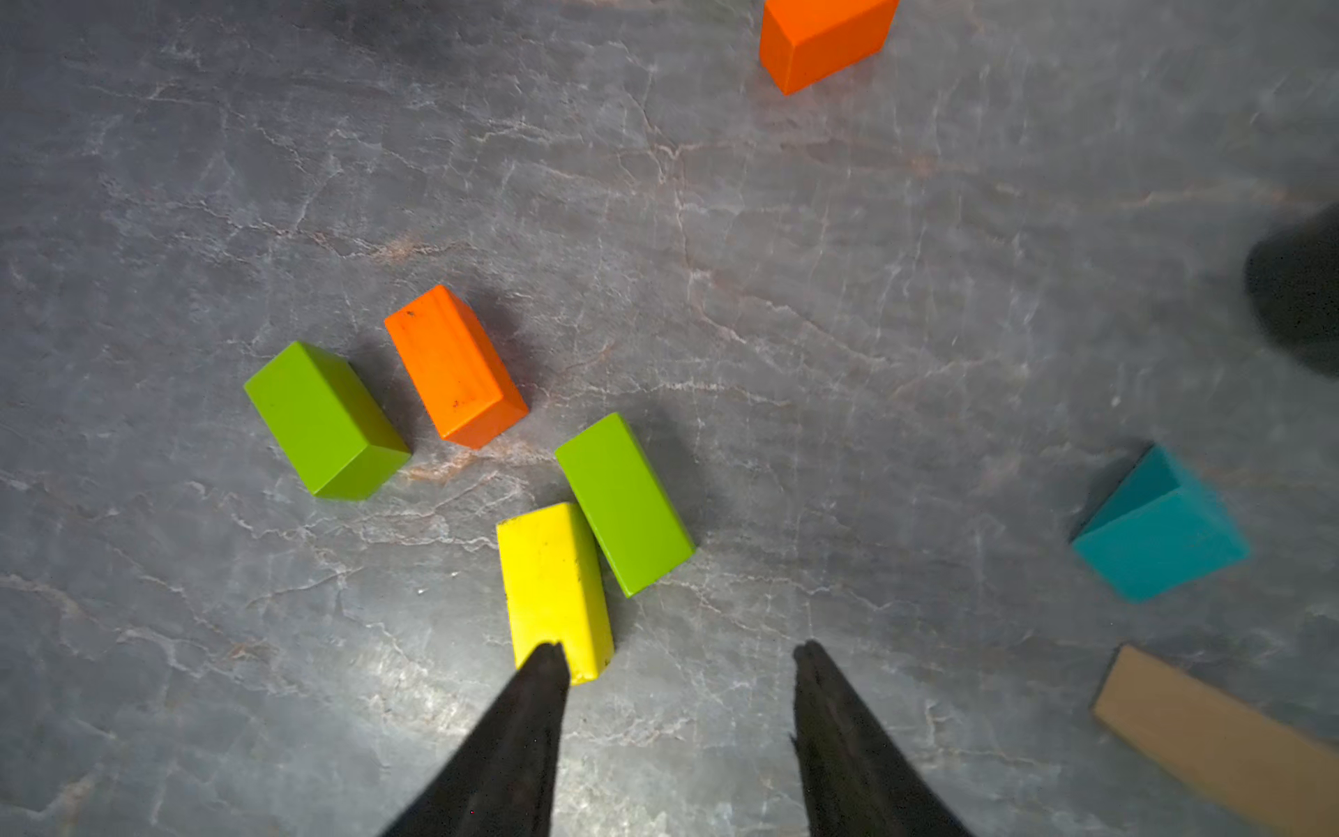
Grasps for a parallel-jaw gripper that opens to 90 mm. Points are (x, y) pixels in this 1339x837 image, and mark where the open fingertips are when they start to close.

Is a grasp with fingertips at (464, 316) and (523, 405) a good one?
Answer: No

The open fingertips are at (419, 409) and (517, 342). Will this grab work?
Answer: Yes

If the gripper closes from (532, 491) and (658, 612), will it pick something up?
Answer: Yes

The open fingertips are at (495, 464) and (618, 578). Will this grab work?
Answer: No

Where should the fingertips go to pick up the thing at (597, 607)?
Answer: [[537, 481], [670, 613]]

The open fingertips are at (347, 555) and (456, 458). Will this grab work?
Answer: No

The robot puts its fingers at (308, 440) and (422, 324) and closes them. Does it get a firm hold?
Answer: No

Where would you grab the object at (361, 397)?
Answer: [[282, 470], [406, 382]]

